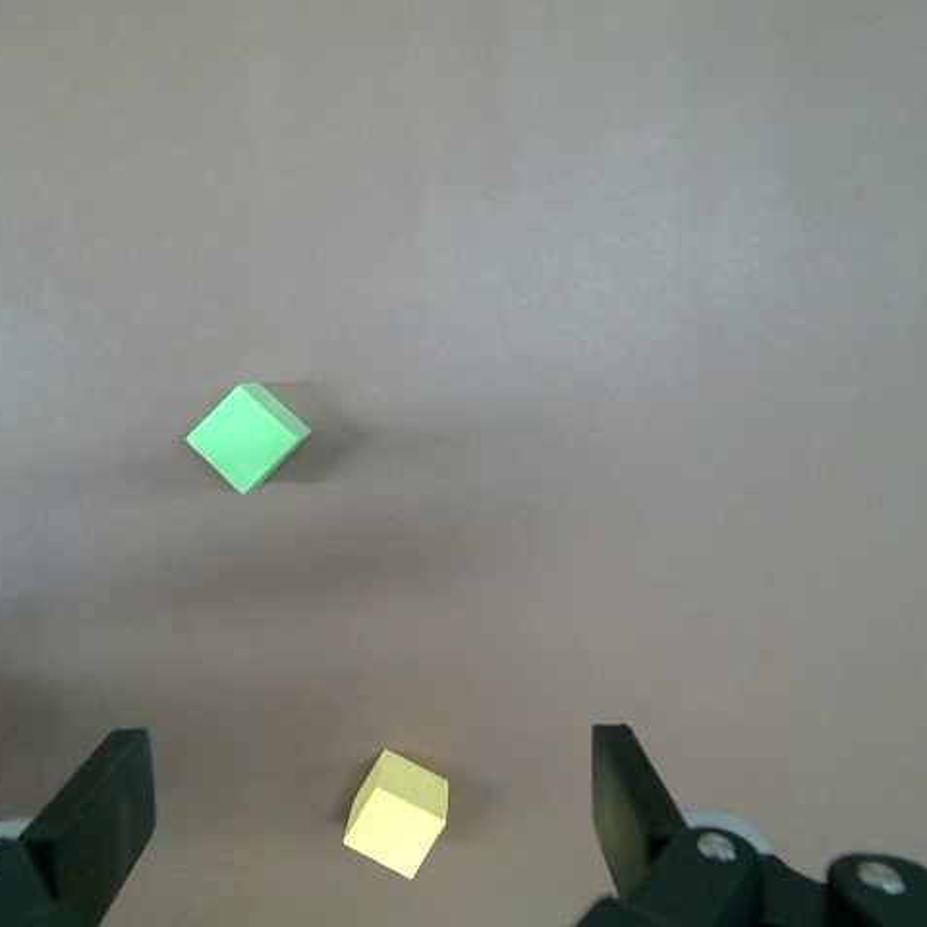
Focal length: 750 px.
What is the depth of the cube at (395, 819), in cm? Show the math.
Real size ~ 7.8 cm
Edges: (375, 858), (422, 770)
Apparent size = sqrt((422 - 375)**2 + (858 - 770)**2) = 100 px
Depth = focal length * real size / apparent size = 750 * 7.8 / 100 = 58.5 cm
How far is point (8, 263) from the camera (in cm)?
59.7
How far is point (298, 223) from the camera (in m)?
0.580
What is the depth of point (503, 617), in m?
0.623
